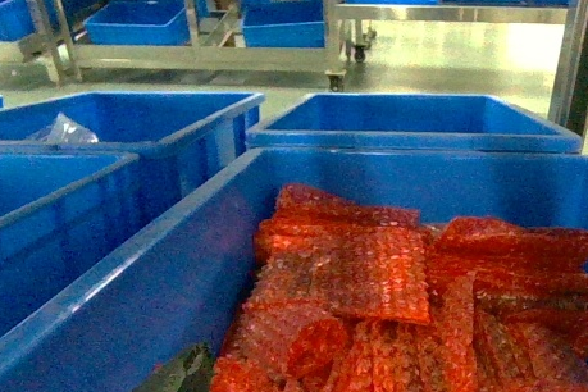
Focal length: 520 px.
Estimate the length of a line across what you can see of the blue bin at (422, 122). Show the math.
Real size ≈ 35.3 cm
Edges: (272, 120), (555, 124)
Size in the image = √((555 − 272)² + (124 − 120)²) = 283 px
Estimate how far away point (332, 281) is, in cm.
39.9
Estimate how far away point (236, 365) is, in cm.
27.9
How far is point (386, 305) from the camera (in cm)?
37.1
